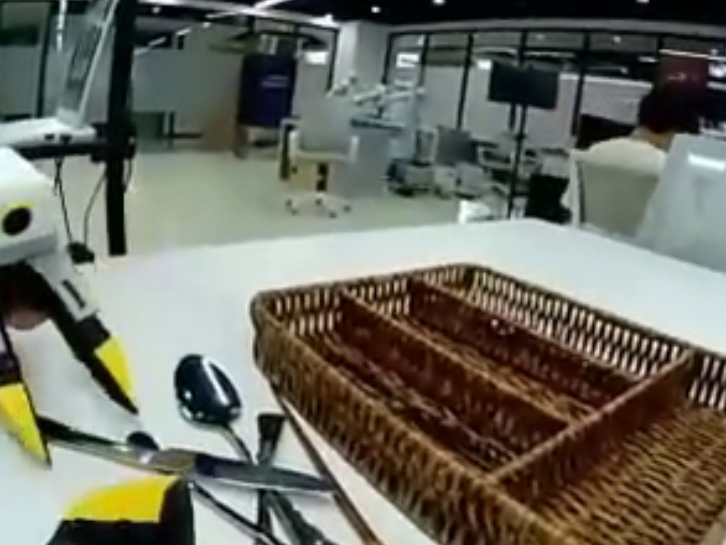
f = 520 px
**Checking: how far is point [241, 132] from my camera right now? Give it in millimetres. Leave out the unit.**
5696

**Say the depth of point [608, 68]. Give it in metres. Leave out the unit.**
4.849

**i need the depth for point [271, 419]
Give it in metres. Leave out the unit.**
0.331

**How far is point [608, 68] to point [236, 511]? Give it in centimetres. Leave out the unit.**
578.3

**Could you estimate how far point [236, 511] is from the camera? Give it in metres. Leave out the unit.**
0.255

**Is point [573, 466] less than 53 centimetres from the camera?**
Yep

